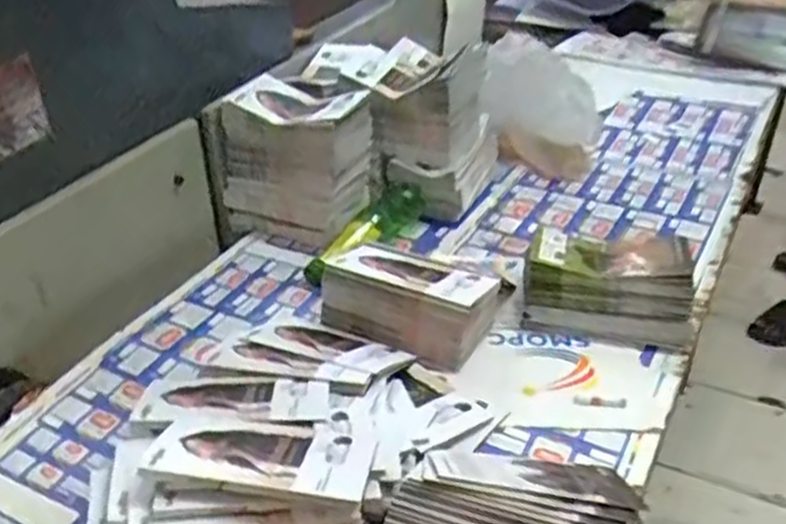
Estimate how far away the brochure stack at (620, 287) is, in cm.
90.8
